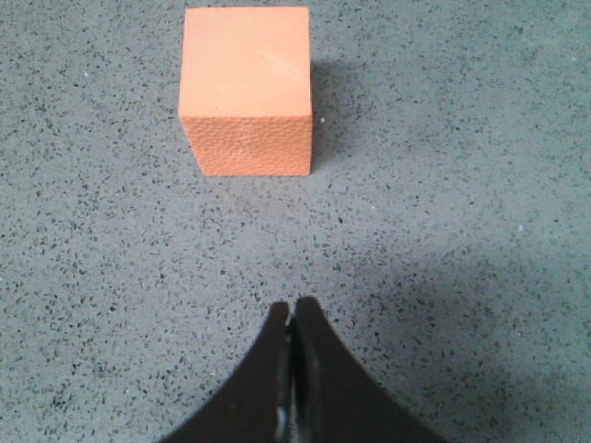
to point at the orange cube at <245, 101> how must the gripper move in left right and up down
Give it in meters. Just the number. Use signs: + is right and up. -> -0.025, 0.045
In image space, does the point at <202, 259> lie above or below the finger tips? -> above
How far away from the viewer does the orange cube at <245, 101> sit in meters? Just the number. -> 0.202
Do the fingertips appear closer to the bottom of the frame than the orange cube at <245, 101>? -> yes
